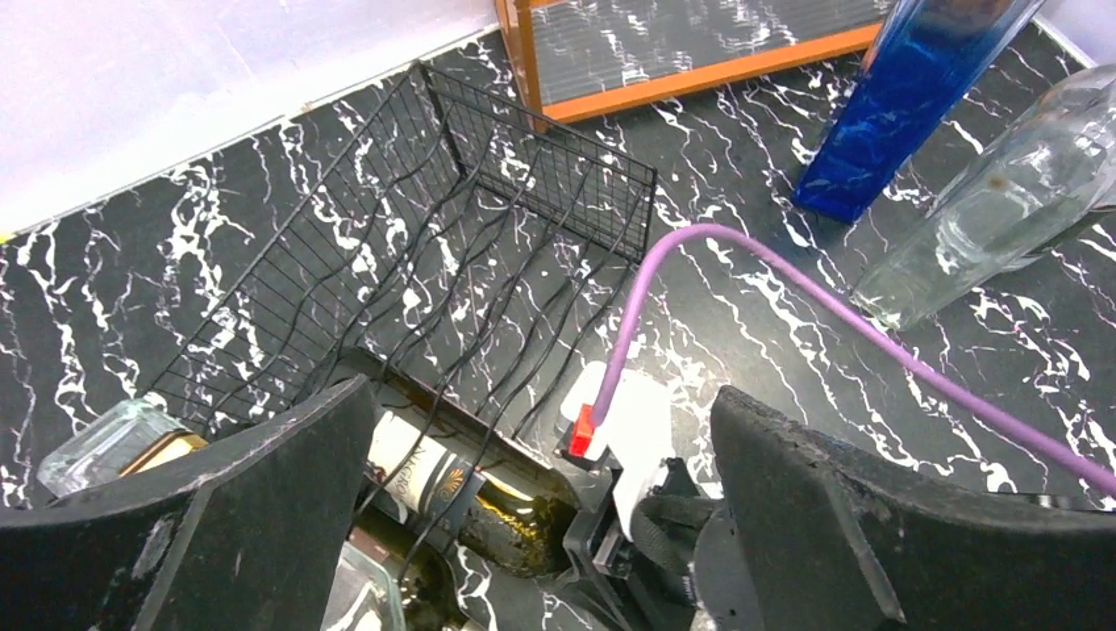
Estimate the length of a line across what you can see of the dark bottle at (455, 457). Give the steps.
Real size ≈ 7.2 cm
Edges: (419, 513), (481, 420)
Size in pixels = √((481 - 419)² + (513 - 420)²) = 112 px
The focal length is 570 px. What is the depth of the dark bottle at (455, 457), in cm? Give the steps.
Distance = focal length × real size / size in pixels = 570 × 7.2 / 112 = 36.6 cm
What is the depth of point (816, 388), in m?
0.46
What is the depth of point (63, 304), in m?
0.53
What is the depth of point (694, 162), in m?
0.54
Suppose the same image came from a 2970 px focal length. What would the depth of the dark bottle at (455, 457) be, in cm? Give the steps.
Distance = focal length × real size / size in pixels = 2970 × 7.2 / 112 = 190.9 cm
